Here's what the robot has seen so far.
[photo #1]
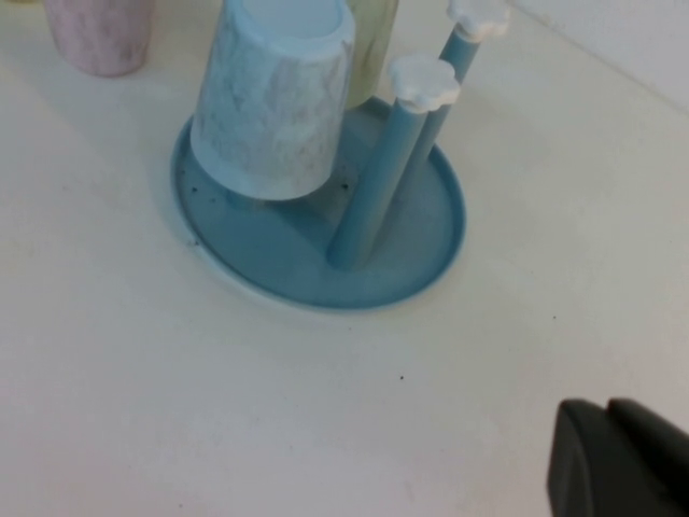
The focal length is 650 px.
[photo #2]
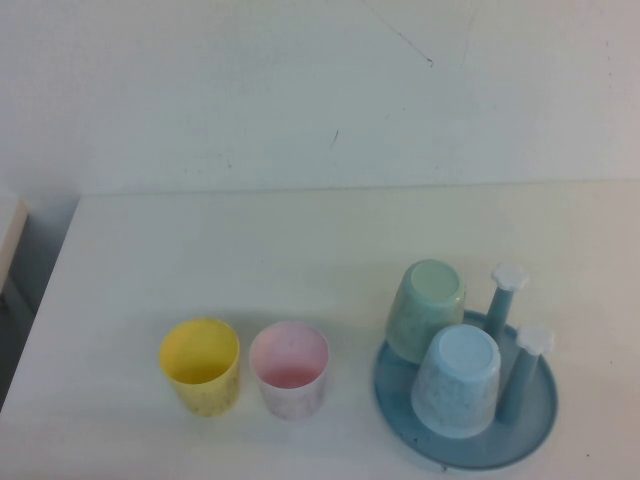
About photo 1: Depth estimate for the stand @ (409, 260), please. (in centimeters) 40.9 centimeters
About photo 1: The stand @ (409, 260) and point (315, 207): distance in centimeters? 6.8 centimeters
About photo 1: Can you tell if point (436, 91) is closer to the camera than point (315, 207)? yes
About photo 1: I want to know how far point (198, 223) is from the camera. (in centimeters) 38.2 centimeters
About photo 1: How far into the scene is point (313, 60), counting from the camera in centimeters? 27.5 centimeters
